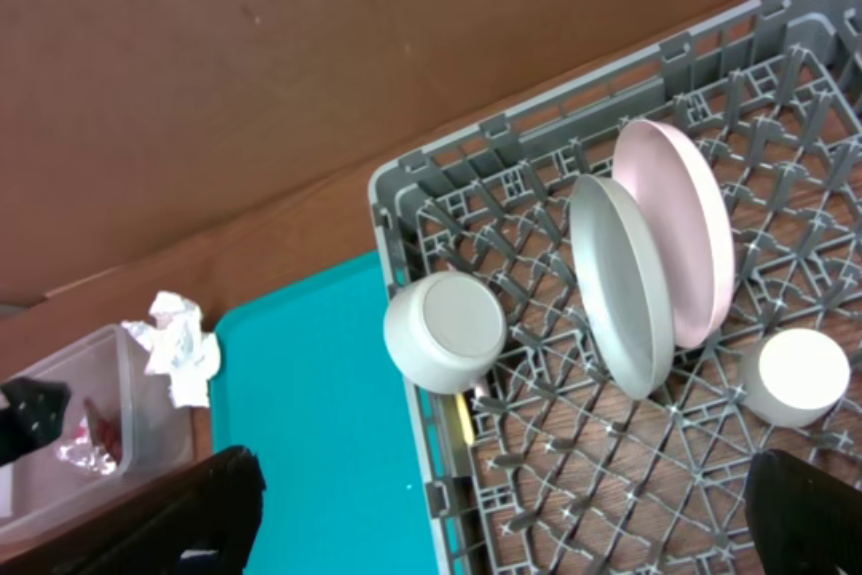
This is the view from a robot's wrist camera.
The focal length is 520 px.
sideways alignment to the small white cup at [446, 326] = 0.05 m to the left
sideways alignment to the plate at [661, 168] = 0.13 m to the right
the small white cup at [446, 326] observed depth = 0.46 m
the plate at [661, 168] approach depth from the jaw tips = 0.35 m
